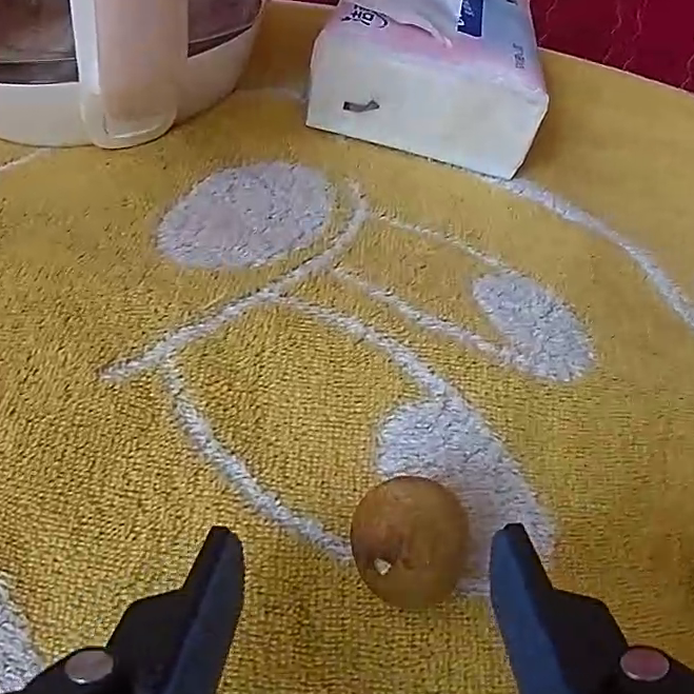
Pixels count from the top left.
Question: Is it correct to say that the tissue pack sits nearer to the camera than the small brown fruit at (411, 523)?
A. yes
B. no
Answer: B.

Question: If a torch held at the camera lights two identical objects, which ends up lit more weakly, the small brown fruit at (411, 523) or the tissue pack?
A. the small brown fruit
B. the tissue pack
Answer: B.

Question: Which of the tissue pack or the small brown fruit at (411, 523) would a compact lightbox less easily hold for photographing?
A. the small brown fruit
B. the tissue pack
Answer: B.

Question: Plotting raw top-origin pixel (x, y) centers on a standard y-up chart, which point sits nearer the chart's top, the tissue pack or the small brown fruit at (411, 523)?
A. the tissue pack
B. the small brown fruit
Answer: B.

